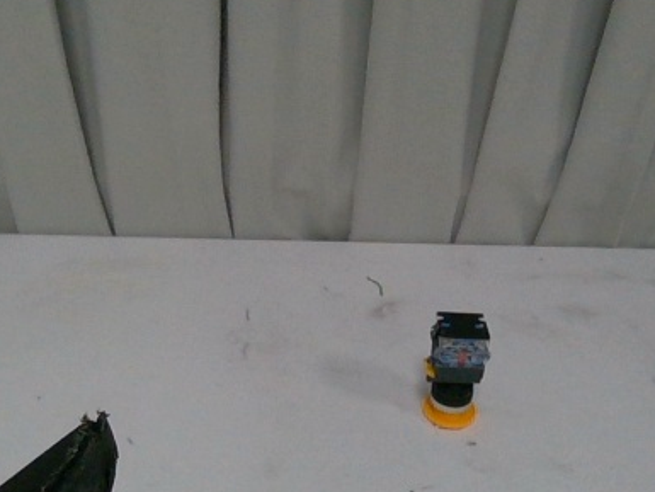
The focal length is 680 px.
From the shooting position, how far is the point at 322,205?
0.687 m

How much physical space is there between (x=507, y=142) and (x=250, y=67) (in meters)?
0.244

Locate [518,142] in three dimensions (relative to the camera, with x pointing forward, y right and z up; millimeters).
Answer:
(638, 177, 96)

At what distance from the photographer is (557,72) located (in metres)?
0.605

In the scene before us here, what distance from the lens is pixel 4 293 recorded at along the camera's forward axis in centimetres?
59.6

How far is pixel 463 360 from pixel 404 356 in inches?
4.08

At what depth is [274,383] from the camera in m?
0.505

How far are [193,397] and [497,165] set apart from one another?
14.13 inches

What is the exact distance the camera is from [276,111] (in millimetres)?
624

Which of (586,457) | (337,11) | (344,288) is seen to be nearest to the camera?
(586,457)

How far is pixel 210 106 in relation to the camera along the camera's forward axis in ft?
2.019

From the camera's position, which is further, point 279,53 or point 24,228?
point 24,228

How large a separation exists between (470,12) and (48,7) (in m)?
0.345

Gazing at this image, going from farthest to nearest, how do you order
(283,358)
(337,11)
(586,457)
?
1. (337,11)
2. (283,358)
3. (586,457)

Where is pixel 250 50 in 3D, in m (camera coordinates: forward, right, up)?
(0.589, -0.066, 0.167)

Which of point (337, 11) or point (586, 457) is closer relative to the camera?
point (586, 457)

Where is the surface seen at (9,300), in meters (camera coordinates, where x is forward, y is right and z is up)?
(0.588, -0.280, -0.048)

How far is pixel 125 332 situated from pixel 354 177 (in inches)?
10.36

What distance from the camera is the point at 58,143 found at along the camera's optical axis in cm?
62.9

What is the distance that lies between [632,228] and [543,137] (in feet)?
0.502

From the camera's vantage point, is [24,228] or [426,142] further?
[24,228]

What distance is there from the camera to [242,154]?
0.647 meters

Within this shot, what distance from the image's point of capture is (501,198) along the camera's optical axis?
0.677m
